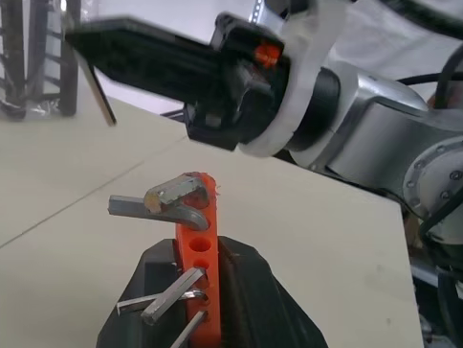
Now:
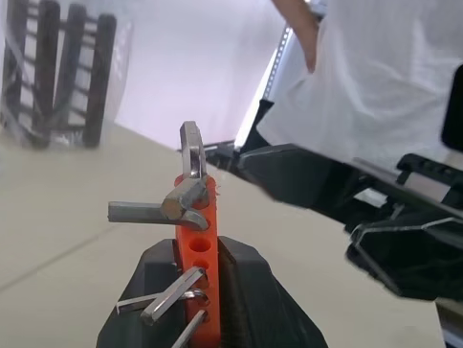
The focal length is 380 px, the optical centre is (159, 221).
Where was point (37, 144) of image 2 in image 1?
[13, 115]
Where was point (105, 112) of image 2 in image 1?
[79, 78]
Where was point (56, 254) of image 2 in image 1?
[39, 221]
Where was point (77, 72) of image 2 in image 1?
[47, 39]
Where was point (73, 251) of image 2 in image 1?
[54, 217]
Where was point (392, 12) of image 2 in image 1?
out of view
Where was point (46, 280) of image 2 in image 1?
[30, 245]
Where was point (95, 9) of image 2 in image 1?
out of view
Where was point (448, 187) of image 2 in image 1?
moved
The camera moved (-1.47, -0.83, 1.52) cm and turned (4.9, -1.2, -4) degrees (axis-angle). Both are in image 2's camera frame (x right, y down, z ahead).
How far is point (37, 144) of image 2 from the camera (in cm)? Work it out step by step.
Match in image 1: (13, 115)
Lens distortion: small
Corrected for the turn = (13, 115) rotated by (-4.9, 1.2, 4) degrees = (31, 141)
Shift in x = 31 − 37 = -6 px, too small to triangulate
Estimated depth ≈ 59.9 cm
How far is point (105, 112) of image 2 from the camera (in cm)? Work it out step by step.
Match in image 1: (79, 78)
Lens distortion: small
Corrected for the turn = (79, 78) rotated by (-4.9, 1.2, 4) degrees = (98, 110)
Shift in x = 98 − 105 = -7 px, too small to triangulate
Estimated depth ≈ 66.5 cm
